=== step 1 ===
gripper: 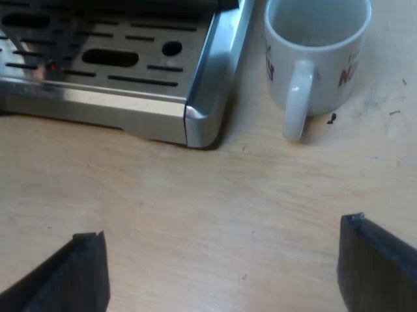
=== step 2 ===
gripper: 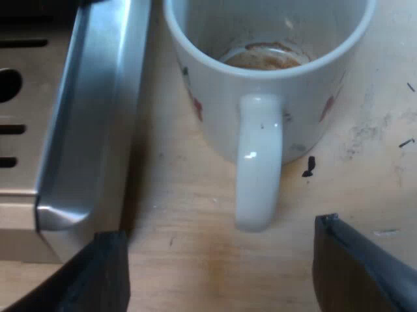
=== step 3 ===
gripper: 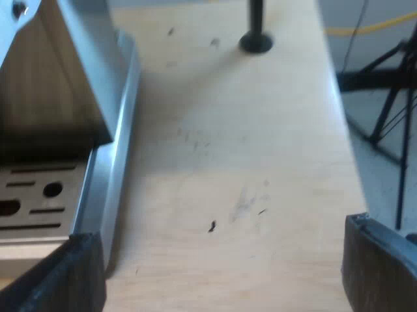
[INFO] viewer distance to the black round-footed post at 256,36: 22.9 in
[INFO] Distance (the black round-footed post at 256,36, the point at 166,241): 13.1 in
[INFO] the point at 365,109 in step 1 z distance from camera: 15.0 in
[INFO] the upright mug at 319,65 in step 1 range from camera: 12.3 in
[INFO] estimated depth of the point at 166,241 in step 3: 16.4 in
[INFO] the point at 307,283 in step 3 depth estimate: 15.1 in
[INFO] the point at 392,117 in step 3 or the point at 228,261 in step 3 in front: the point at 228,261 in step 3
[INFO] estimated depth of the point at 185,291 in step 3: 15.2 in
